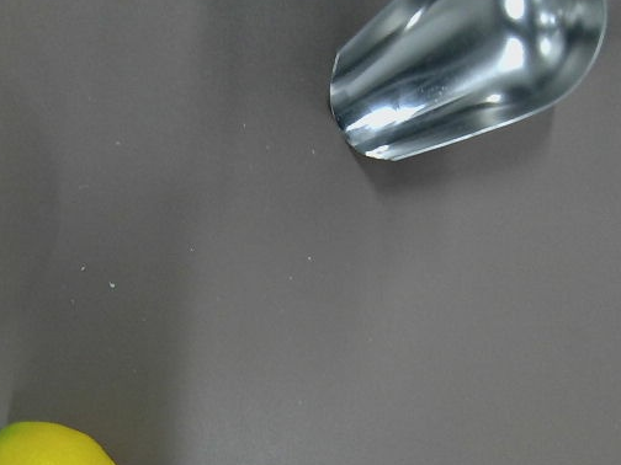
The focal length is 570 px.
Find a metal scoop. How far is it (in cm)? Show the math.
Position in the image: (441, 70)
Edges: (332, 78), (582, 78)
Span in the image = 582 - 332 = 250 px
Real span ≈ 13.4 cm
Depth = focal length × real span / span in the image = 570 × 13.4 / 250 = 30.6 cm
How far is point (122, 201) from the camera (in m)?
0.338
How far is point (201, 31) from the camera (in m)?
0.336
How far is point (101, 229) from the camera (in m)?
0.338
